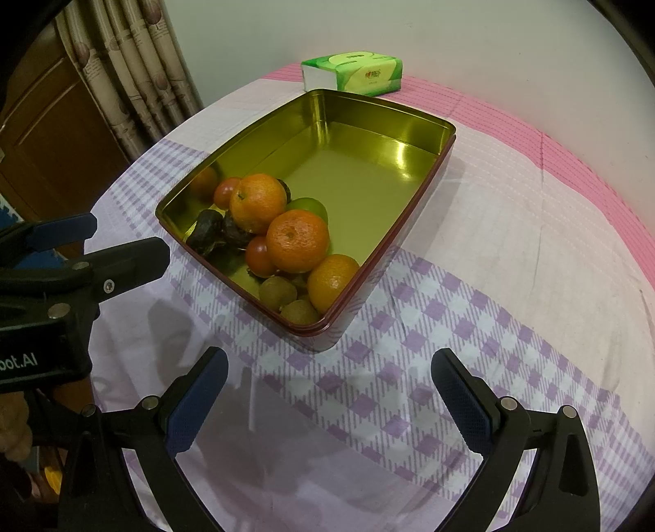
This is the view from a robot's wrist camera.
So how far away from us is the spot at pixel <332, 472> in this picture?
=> 0.122 m
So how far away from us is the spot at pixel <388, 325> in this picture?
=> 0.162 m
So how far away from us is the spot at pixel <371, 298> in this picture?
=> 0.173 m
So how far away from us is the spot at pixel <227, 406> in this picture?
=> 0.146 m
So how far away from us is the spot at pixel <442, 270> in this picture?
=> 0.176 m
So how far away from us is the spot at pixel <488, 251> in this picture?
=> 0.180 m
